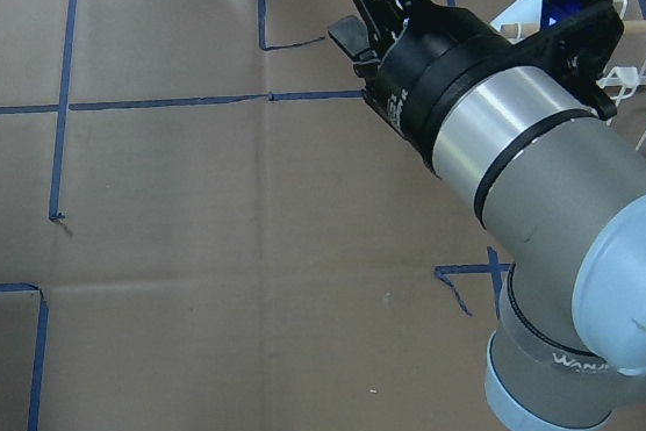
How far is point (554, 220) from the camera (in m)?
0.367
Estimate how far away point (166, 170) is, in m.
0.951
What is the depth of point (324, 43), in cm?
101.0
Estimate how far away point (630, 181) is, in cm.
35.6
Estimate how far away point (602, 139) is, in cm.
37.6
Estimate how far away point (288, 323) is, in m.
0.861
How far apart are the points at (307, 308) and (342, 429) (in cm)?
13.6
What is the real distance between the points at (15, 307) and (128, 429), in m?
0.192
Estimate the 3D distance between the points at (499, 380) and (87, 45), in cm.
75.7
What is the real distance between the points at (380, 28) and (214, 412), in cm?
46.6
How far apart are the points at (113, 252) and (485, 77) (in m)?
0.568
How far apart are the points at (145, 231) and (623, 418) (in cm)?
53.7
